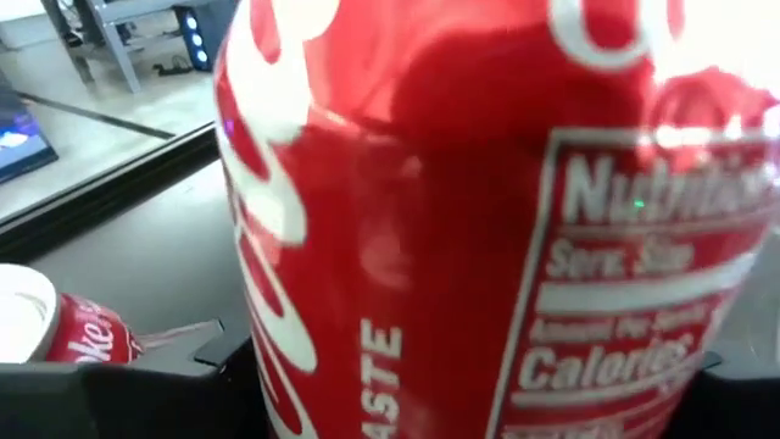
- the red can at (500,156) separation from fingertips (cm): 7.4
